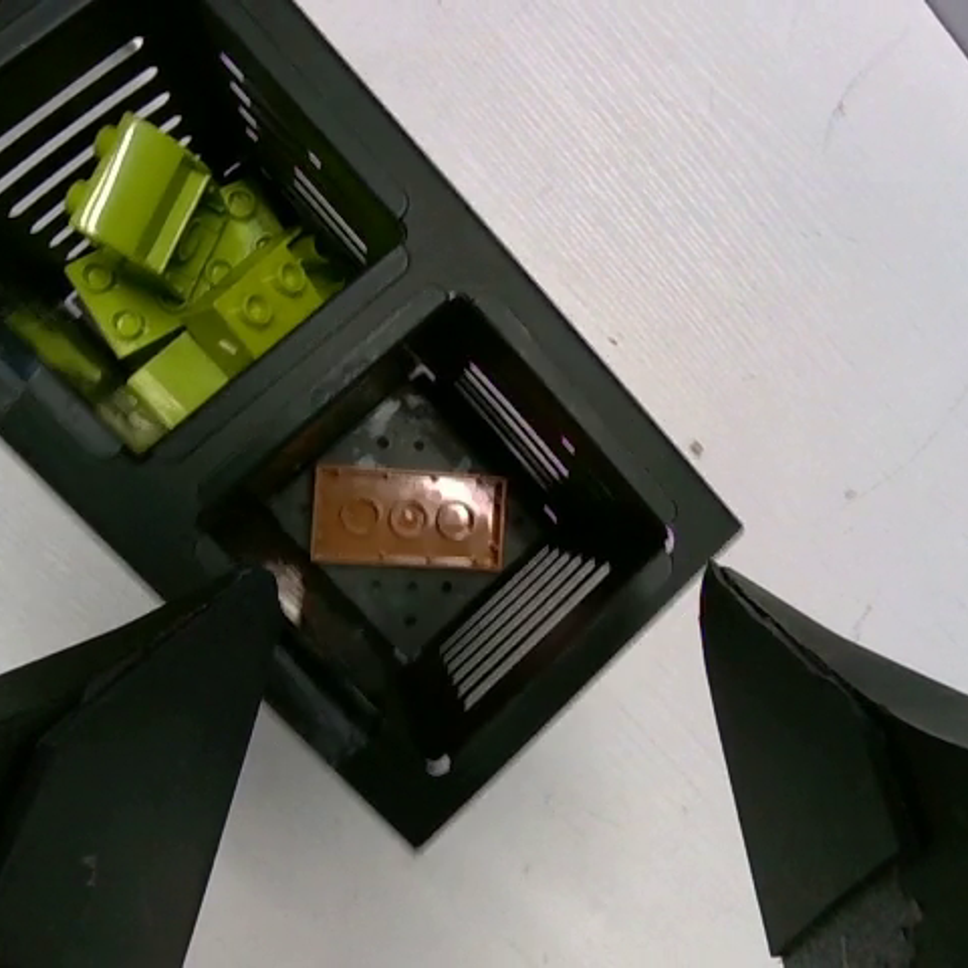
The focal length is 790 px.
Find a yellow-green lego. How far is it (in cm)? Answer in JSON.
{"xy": [132, 210], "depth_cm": 19.4}
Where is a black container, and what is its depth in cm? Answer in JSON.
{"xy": [240, 65], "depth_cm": 17.4}
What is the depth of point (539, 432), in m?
0.215
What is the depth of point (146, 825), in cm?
9.8
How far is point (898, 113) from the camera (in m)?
0.343
